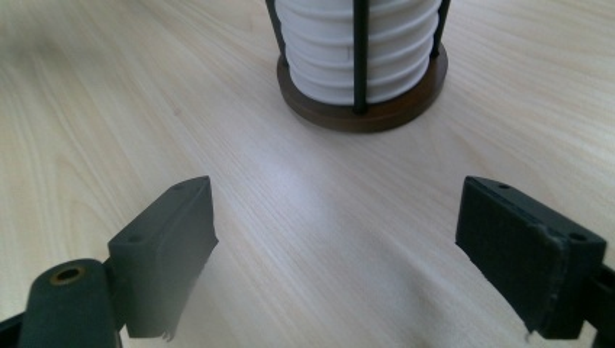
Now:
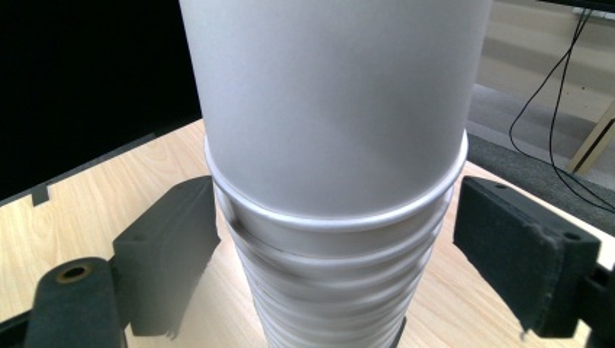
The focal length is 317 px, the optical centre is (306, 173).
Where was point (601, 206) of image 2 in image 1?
out of view
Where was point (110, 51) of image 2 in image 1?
out of view
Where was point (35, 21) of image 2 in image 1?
out of view
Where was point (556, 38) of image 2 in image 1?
out of view
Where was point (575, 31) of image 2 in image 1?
out of view
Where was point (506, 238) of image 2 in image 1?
on the gripper
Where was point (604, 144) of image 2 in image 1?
out of view
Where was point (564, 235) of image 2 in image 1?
on the gripper
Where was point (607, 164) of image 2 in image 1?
out of view
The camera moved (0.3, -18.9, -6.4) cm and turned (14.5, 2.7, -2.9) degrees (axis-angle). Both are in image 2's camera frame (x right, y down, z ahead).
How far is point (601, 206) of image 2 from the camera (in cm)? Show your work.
In image 1: out of view, so can't triangulate
Estimated depth ~ 115.7 cm
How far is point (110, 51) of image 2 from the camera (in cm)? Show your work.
In image 1: out of view, so can't triangulate
Estimated depth ~ 58.7 cm
